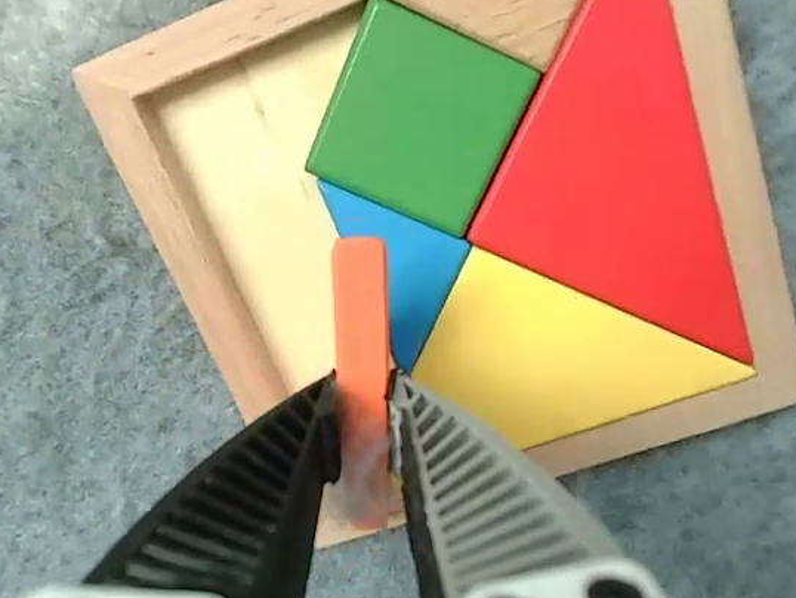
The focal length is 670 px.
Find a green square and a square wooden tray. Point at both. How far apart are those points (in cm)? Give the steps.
Green square: at (428, 104), depth ~ 12.8 cm
Square wooden tray: at (204, 108), depth ~ 13.8 cm
Gap in the image plane ~ 4.5 cm
Depth gap = 13.8 - 12.8 = 1.0 cm
Straight-line distance = sqrt(gap in the image plane**2 + depth gap**2) = sqrt(4.5**2 + 1.0**2) = 4.6 cm
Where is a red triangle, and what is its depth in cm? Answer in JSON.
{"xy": [599, 202], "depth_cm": 13.3}
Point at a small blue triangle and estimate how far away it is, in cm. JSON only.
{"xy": [425, 256], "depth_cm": 13.8}
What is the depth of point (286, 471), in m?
0.105
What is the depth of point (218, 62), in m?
0.130
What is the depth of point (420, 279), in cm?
14.0
